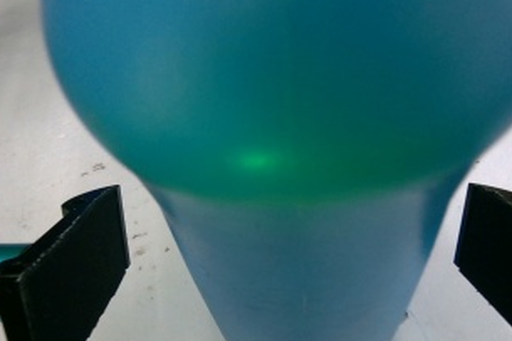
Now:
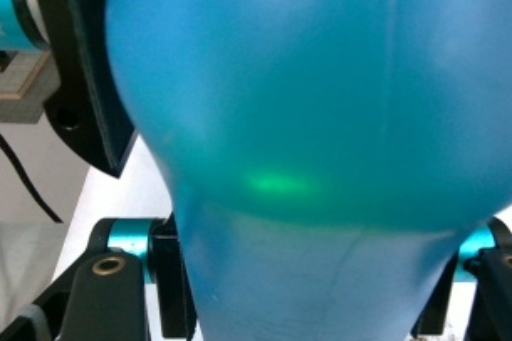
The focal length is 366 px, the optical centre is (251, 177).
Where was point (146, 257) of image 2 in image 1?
on the gripper
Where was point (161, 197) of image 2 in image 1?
out of view
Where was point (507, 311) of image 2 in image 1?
on the gripper
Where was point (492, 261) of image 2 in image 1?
on the gripper
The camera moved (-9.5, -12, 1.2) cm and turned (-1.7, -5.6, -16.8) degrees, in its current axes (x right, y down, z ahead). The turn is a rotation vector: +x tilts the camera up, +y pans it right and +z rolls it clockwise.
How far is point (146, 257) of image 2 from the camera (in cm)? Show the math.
Match in image 1: it moves with the camera, so can't triangulate
Depth ≈ 8.1 cm
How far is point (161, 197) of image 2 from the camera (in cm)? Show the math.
Match in image 1: out of view, so can't triangulate
Depth ≈ 28.9 cm
